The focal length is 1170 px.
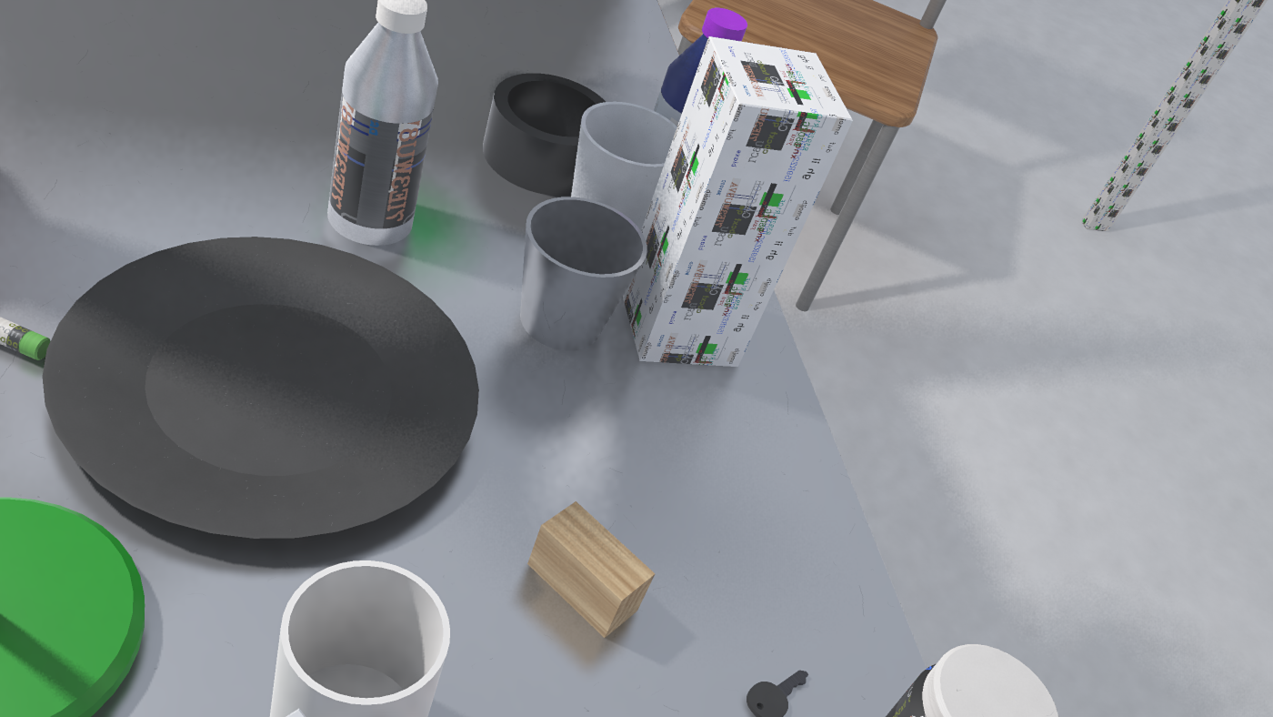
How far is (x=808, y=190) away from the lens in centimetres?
72.3

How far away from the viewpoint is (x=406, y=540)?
0.648 meters

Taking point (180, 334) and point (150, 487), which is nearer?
point (150, 487)

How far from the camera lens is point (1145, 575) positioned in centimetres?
201.7

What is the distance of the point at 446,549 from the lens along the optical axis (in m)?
0.651

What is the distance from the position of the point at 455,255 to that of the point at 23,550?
1.173 ft

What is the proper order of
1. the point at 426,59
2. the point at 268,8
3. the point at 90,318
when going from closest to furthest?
the point at 90,318 → the point at 426,59 → the point at 268,8

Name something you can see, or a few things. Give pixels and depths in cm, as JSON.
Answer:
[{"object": "plate", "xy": [260, 388], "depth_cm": 69.2}]

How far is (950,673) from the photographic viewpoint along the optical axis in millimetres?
496

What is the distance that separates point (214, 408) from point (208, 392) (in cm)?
1.3

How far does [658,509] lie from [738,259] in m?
0.169

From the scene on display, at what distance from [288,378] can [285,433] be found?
0.044 m

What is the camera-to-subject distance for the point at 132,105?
0.854 meters

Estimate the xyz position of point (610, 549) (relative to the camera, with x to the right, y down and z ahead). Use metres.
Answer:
(-0.014, 0.104, 0.636)

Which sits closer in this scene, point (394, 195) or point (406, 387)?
point (406, 387)

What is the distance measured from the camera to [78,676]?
0.526 metres

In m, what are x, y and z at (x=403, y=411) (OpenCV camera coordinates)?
(-0.140, 0.032, 0.705)

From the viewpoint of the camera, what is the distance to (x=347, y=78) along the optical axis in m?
0.742
